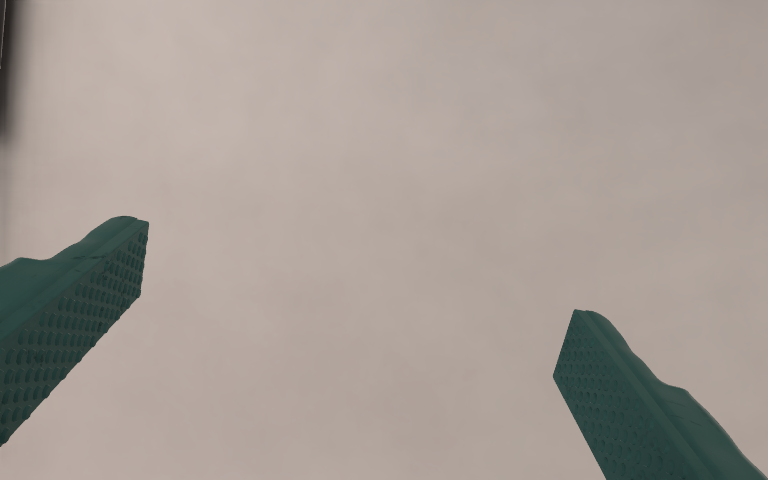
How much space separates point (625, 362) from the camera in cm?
17.5

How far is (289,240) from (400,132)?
9.3cm

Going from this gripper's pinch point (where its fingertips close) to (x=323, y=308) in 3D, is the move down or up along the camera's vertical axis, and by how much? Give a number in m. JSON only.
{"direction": "down", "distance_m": 0.024}

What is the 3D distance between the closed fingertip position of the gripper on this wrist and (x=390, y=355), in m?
0.234

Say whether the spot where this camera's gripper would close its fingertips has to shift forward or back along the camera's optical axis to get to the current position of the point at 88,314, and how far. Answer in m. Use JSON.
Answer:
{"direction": "back", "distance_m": 0.045}

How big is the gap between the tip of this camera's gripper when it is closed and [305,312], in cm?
22.4

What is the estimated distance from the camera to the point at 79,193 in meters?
0.404

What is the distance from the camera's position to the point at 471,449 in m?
0.454

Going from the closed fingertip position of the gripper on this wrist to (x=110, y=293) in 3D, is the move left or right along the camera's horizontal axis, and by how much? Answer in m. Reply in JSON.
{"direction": "left", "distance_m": 0.062}

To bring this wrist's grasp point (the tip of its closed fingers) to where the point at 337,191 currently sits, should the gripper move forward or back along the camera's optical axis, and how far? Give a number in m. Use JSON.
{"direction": "forward", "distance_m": 0.198}

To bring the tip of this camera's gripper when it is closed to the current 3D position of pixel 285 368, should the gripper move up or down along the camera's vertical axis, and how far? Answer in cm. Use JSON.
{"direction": "down", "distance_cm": 6.3}

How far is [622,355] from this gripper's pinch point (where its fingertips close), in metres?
0.077

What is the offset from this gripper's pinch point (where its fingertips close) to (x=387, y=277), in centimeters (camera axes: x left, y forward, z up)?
(-1.0, 21.3, -0.4)

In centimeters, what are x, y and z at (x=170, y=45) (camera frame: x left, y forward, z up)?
(11.9, 38.2, 10.9)

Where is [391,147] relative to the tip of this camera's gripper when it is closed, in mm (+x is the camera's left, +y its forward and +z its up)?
(-12, 191, 73)

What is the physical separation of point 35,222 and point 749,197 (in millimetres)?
428

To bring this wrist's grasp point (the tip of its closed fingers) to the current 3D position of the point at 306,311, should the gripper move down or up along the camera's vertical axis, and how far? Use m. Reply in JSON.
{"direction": "down", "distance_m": 0.026}

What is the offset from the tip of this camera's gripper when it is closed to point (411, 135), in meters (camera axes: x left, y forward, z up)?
(-0.024, 0.189, 0.079)

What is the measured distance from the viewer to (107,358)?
434 mm

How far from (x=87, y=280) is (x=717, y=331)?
1.296 ft
